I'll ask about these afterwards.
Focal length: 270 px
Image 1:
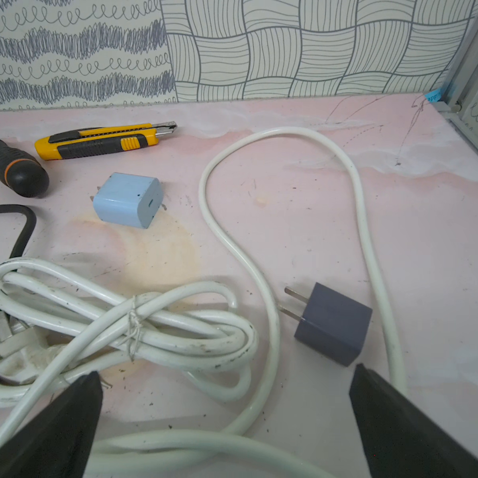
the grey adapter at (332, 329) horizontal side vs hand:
right
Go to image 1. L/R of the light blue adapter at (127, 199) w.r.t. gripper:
left
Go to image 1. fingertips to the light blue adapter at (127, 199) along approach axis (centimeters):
14.6
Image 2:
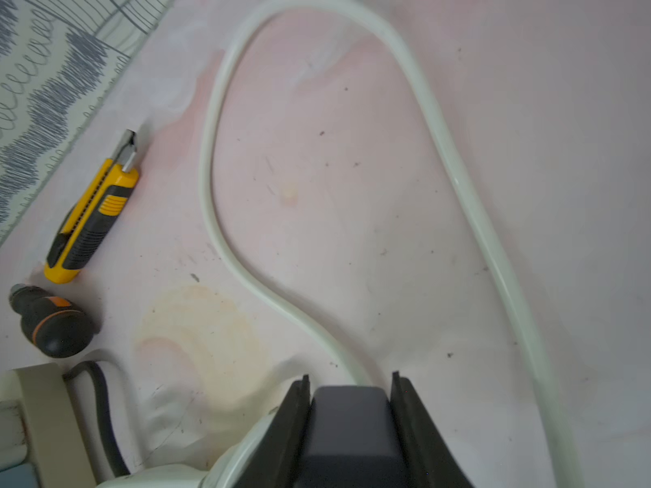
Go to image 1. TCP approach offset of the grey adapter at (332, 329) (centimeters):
4.8
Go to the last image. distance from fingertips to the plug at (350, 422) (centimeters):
1.6
